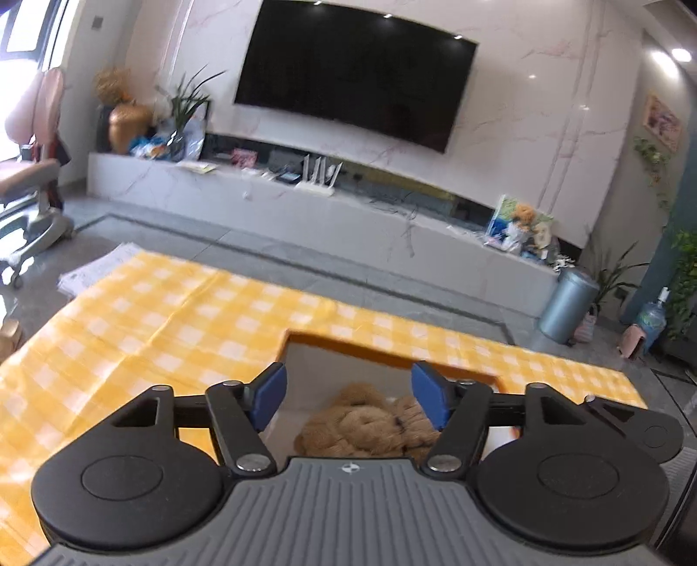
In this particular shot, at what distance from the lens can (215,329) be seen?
0.408 meters

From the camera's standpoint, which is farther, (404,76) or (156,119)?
(156,119)

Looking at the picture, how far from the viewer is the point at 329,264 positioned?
63.00 inches

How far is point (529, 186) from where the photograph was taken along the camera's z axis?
162.8 cm

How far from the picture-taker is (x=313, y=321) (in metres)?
0.489

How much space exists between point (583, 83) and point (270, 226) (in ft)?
6.766

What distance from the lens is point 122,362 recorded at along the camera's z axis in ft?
0.997

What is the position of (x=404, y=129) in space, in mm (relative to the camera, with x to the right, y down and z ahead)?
(280, -822, 1490)

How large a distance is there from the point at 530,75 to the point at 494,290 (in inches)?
50.50

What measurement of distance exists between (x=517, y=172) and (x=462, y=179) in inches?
13.44

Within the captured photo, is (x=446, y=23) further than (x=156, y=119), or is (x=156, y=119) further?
(x=156, y=119)

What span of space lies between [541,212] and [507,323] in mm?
731

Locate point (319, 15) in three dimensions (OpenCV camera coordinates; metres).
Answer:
(-0.154, -1.413, 1.214)

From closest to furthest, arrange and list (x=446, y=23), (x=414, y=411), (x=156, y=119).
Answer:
(x=414, y=411)
(x=446, y=23)
(x=156, y=119)

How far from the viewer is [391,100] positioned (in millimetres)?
1422

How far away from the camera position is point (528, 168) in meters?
1.579

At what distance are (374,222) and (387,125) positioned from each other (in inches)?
20.11

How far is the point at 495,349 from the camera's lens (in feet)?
1.809

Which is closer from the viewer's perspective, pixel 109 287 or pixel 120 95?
pixel 109 287

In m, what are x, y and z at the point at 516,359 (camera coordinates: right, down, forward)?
(0.311, 0.126, 0.537)

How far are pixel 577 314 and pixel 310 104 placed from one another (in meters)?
1.812

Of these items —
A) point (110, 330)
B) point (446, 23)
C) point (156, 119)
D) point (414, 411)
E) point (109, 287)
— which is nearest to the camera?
point (414, 411)

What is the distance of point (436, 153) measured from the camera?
1613mm
